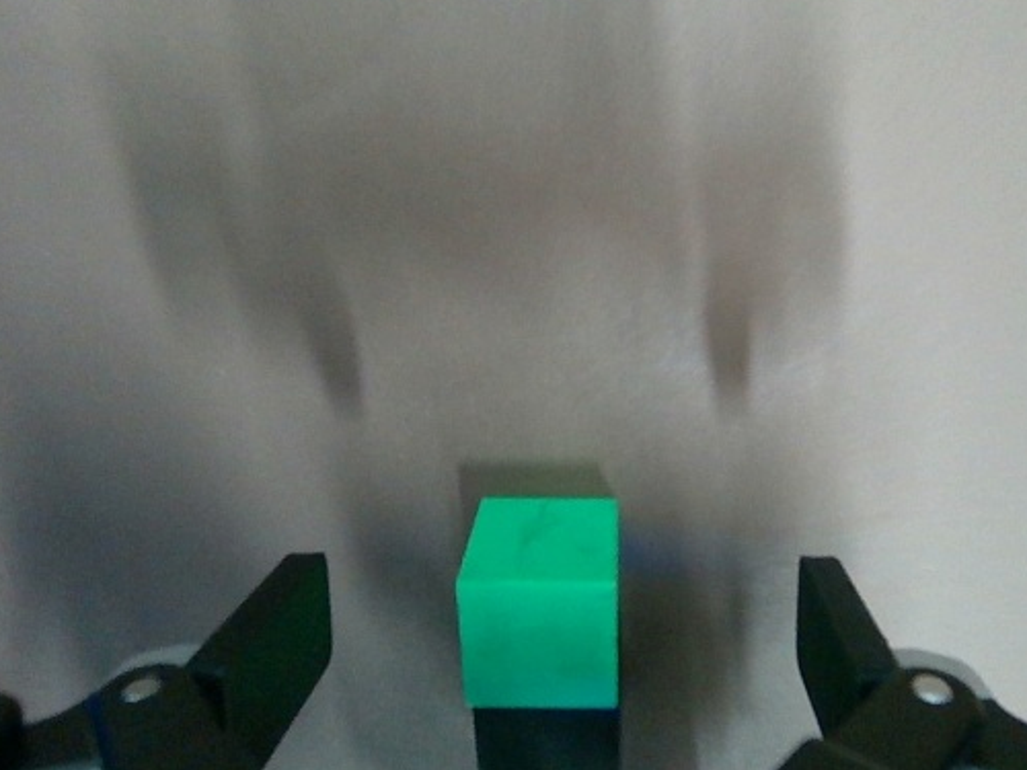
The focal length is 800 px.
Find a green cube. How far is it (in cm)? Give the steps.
Position in the image: (539, 573)
Opposite edges: (537, 497), (537, 707)
Size in the image = 707 - 497 = 210 px
Real size: about 4.1 cm
Depth = focal length * real size / size in the image = 800 * 4.1 / 210 = 15.6 cm
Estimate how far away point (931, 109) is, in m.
0.157
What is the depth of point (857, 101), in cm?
15.6
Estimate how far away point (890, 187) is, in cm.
16.3
